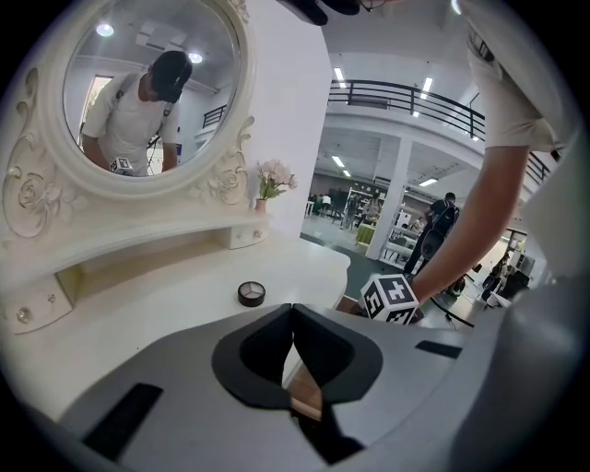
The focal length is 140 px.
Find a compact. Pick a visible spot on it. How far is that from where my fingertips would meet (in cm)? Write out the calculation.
Where the fingertips would meet: at (301, 300), depth ≈ 11.0 cm
Compact: at (252, 293), depth ≈ 22.6 cm
Ahead = object depth − fingertip depth = 22.6 − 11.0 = 11.6 cm
Right of the fingertips ≈ -7.8 cm
Down from the fingertips ≈ 4.5 cm
Total distance = √(ahead² + right² + down²) = √(11.6² + (-7.8)² + 4.5²) = 14.7 cm
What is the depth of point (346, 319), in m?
0.080
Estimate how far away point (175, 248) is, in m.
0.311
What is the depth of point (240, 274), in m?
0.294
